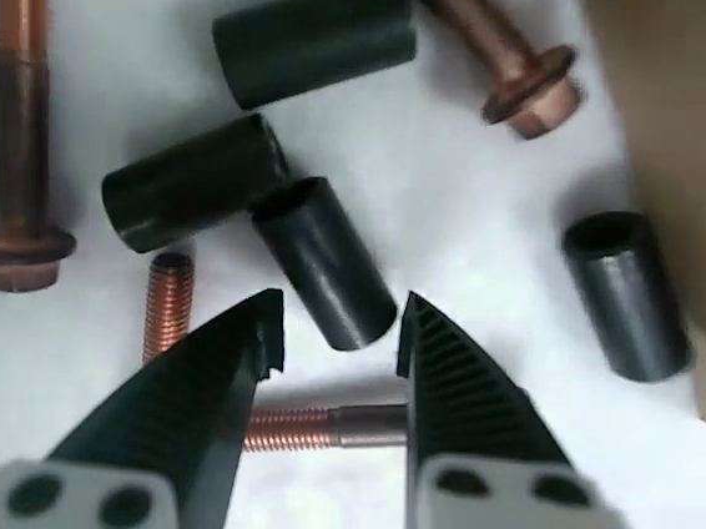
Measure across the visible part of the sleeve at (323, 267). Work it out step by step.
Actual size ≈ 1.7 cm
Opposite edges: (292, 286), (363, 244)
Size in pixels = √((363 - 292)² + (286 - 244)²) = 82 px
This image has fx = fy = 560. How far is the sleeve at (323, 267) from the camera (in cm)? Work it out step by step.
Depth = focal length · actual size / size in pixels = 560 · 1.7 / 82 = 11.6 cm
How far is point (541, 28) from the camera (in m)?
0.114
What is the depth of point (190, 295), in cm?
12.6
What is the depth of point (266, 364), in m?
0.122
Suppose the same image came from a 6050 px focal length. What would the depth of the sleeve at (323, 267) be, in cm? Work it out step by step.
Depth = focal length · actual size / size in pixels = 6050 · 1.7 / 82 = 125.4 cm
